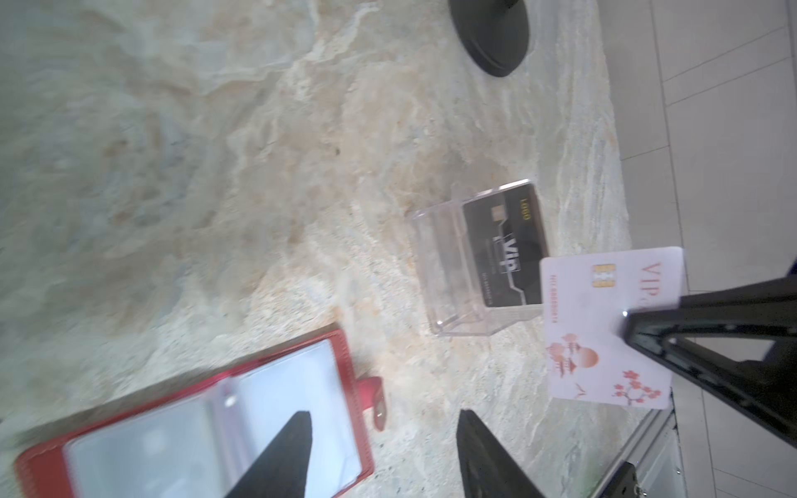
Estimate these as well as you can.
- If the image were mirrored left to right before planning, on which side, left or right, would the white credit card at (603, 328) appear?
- Left
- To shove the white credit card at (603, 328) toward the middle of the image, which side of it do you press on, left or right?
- Right
